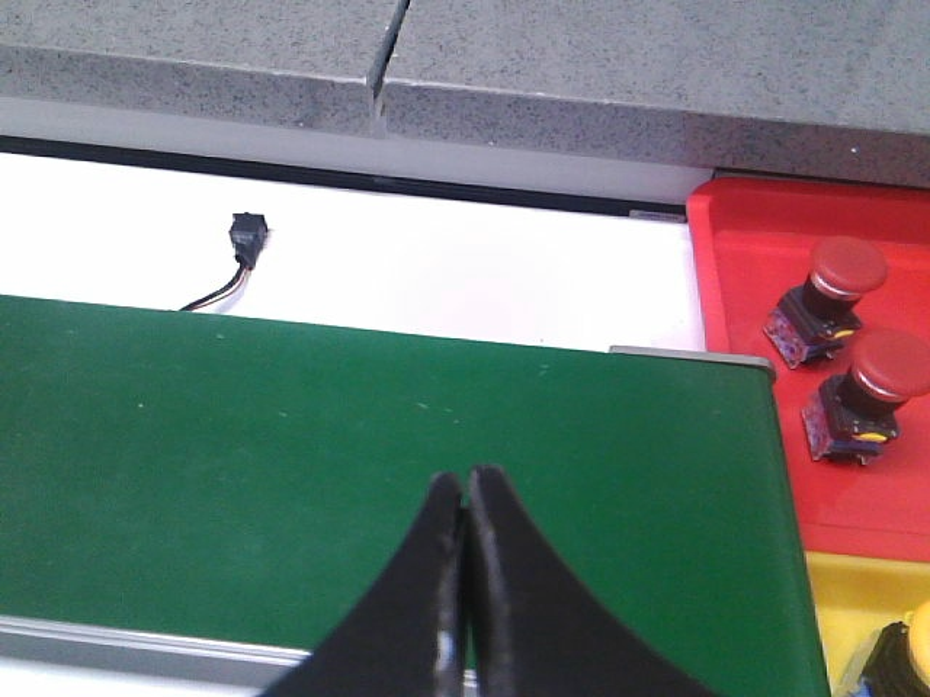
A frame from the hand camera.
[request] Viewed in portrait after a clockwise quarter-turn, does the red button at (x=850, y=265) lie toward the bottom or top?
[reply] bottom
[request] Would you need to subtract from the red tray at (x=757, y=228)'s x-coordinate to reach the centre's x?
[reply] yes
[request] Swinging the camera left or right would put the red button at (x=850, y=265) farther from the centre of view. Which is it?
[reply] left
[request] A crop window starts centred on the image; to move it farther from the yellow tray at (x=863, y=594), should it slide right or left?
[reply] left
[request] After a vertical flip of this frame, where would the red tray at (x=757, y=228) appear: left or right?
[reply] right
[request] Should a person facing the camera turn left to look at the yellow tray at (x=863, y=594)?
[reply] yes
